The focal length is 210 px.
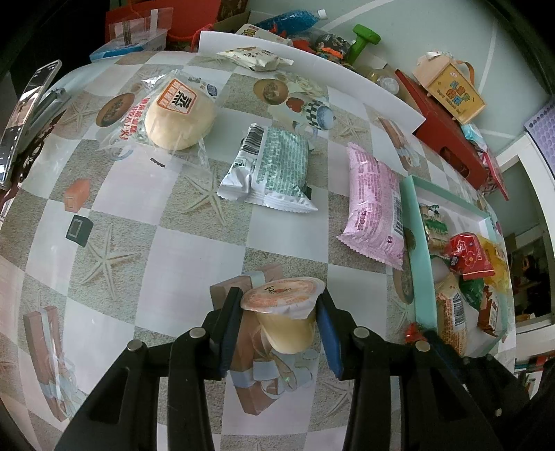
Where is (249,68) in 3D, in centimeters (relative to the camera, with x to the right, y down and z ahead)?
(-3.3, -20.8, 19.8)

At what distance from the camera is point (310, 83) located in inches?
8.92

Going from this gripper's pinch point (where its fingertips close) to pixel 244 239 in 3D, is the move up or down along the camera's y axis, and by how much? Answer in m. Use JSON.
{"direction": "up", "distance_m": 0.034}

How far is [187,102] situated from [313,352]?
197 millimetres

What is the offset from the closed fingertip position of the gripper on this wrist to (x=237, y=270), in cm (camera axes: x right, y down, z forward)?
(-2.5, -1.5, 0.4)

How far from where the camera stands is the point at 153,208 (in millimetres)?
129

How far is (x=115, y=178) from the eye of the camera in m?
0.13

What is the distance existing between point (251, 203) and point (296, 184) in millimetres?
36

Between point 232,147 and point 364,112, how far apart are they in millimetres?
205

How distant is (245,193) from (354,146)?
0.12 meters

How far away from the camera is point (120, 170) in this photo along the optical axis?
0.13 meters

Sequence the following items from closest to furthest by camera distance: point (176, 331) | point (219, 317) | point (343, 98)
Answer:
point (219, 317) → point (176, 331) → point (343, 98)

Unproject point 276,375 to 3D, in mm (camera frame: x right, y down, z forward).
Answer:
(0, 89, 118)

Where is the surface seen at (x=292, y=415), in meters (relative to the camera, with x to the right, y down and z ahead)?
(0.011, 0.122, 0.110)

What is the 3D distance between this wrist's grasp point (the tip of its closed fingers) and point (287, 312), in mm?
31

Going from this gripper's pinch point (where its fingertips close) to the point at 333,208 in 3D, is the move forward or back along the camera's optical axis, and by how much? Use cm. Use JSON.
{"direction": "forward", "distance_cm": 4.5}

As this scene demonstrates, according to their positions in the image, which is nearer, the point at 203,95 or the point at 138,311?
the point at 138,311

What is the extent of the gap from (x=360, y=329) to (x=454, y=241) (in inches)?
8.14

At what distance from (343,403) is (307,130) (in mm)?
249

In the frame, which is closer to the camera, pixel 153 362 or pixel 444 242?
pixel 153 362

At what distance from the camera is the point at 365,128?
229mm

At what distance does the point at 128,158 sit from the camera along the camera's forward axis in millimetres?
134

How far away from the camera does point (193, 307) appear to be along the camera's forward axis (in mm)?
118

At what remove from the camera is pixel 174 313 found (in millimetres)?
113

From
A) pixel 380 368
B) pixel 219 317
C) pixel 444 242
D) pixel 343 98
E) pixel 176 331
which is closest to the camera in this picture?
pixel 380 368

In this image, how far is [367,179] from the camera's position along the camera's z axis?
0.523 feet

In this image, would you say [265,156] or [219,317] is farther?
[265,156]
